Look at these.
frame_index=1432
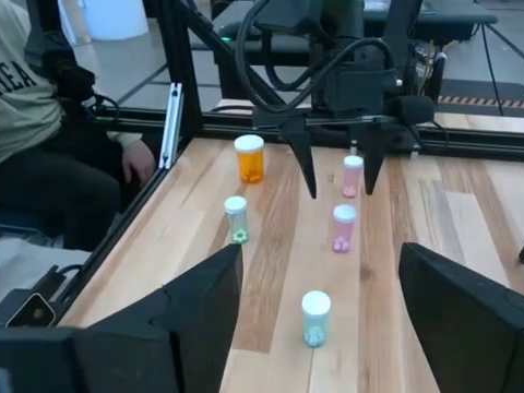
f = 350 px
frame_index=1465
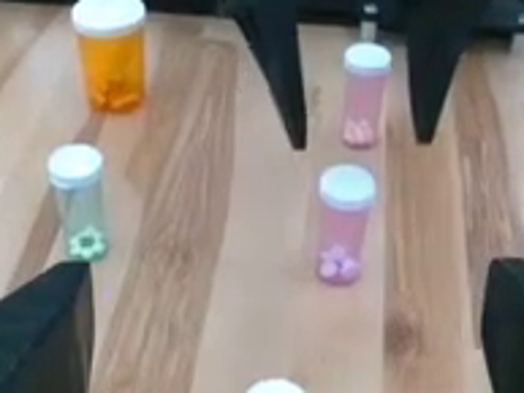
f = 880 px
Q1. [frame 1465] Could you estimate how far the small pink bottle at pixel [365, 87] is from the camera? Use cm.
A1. 51.7 cm.

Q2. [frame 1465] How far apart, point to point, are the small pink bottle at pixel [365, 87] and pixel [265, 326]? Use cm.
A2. 16.0 cm.

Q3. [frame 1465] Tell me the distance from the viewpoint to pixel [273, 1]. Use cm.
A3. 37.7 cm.

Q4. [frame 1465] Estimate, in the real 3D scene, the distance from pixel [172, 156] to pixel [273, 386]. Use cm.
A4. 22.8 cm.

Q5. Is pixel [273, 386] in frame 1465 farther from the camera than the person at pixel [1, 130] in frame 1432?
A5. No.

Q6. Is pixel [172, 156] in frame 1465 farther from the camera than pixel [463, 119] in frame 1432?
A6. No.

